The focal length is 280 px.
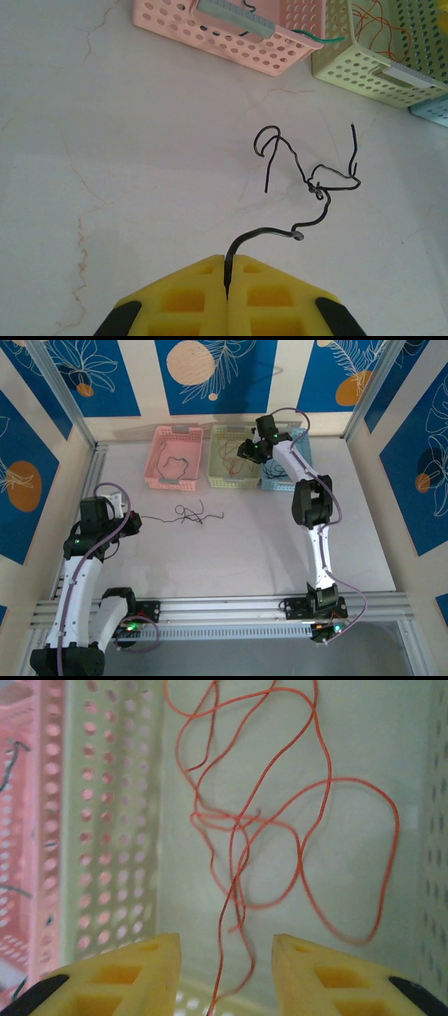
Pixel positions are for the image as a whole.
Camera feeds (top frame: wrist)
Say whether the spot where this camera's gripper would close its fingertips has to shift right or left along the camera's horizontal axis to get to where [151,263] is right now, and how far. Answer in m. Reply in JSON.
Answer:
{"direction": "left", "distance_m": 0.069}

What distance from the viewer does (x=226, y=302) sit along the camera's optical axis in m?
0.07

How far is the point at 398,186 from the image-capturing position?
414 mm

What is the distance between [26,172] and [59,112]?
0.06 meters

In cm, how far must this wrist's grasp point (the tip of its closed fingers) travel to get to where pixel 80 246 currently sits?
19.0

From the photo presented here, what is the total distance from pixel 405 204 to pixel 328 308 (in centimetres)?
43.0

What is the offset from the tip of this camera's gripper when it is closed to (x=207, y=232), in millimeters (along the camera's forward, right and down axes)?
(187, -18, 31)

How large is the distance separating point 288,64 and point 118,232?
10.61 inches

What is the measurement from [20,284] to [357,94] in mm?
473

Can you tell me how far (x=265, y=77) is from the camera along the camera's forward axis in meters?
0.36

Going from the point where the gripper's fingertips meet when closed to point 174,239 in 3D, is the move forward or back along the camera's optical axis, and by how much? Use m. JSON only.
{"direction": "forward", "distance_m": 0.172}

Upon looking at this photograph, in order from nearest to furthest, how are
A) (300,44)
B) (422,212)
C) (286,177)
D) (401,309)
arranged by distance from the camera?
1. (300,44)
2. (286,177)
3. (401,309)
4. (422,212)

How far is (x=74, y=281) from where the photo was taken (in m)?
0.23

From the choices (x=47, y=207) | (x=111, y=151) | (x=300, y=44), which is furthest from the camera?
(x=300, y=44)

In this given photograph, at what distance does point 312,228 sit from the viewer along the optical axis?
1.091 feet

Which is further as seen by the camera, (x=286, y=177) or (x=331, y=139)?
(x=331, y=139)

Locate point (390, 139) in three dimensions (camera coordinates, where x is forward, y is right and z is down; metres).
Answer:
(0.434, 0.264, -0.045)

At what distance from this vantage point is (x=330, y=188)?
359 millimetres

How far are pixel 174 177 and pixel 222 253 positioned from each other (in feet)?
0.30

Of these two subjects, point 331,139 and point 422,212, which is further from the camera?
point 422,212

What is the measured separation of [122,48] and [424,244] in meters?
0.49

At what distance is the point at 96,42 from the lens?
0.28 metres

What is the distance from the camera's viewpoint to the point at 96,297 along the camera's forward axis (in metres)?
0.23

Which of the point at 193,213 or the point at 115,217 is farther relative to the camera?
the point at 193,213

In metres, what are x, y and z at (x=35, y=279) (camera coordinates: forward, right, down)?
(0.216, -0.149, 0.089)

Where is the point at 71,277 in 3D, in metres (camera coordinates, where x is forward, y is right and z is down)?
(0.225, -0.126, 0.091)

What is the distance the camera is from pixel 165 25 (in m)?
0.29
